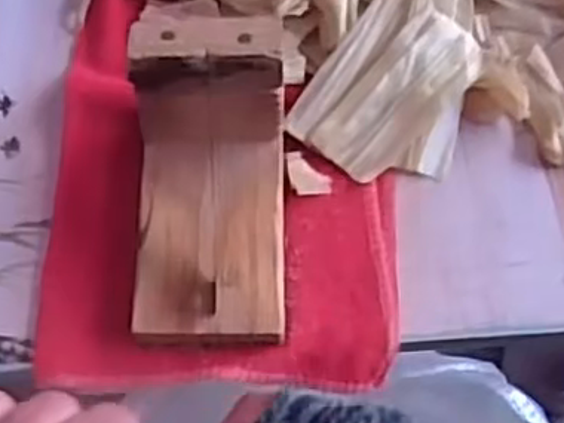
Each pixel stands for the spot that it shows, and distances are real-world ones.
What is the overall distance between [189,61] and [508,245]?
0.517 ft

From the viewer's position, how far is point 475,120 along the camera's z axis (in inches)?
16.74

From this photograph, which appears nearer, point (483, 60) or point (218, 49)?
point (218, 49)

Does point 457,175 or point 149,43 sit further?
point 457,175

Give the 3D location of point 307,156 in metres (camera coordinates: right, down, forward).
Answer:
(0.011, -0.024, 0.411)

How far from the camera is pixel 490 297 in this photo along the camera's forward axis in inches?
15.29

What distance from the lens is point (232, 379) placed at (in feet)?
1.221

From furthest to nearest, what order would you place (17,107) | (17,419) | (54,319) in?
(17,107) > (54,319) > (17,419)

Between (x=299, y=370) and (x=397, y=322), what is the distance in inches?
1.76

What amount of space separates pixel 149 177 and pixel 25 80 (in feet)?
0.310

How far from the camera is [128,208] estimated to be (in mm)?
389

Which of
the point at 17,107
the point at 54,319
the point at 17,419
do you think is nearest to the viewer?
the point at 17,419

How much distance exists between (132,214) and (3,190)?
0.069 meters

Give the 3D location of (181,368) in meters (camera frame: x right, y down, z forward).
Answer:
(-0.040, 0.063, 0.371)

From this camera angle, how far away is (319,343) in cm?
37.5

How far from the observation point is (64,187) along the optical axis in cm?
40.3

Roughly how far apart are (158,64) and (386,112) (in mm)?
113

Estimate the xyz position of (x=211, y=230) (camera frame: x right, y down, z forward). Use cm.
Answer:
(-2.9, 0.8, 38.1)

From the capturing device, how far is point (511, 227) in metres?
0.404

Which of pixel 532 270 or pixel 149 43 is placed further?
pixel 532 270

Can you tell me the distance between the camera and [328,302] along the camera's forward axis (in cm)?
38.3

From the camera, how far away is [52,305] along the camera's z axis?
384 mm

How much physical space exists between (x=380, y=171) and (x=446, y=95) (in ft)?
0.146
